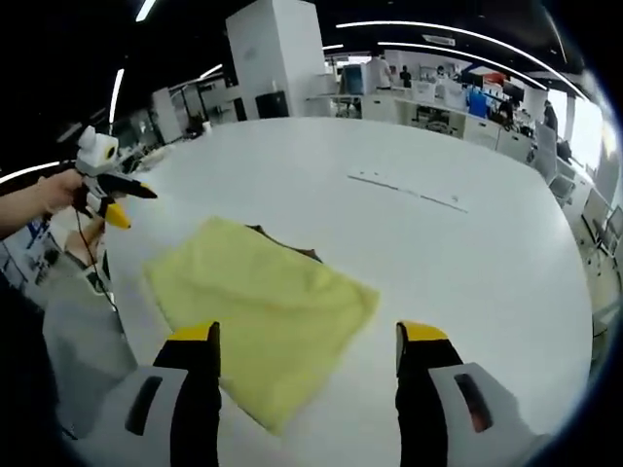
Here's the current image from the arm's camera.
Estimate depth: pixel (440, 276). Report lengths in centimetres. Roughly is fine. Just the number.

25

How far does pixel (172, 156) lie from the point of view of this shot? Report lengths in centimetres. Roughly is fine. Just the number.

106

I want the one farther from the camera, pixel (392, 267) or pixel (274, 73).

pixel (274, 73)

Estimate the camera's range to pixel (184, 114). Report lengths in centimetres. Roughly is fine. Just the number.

444

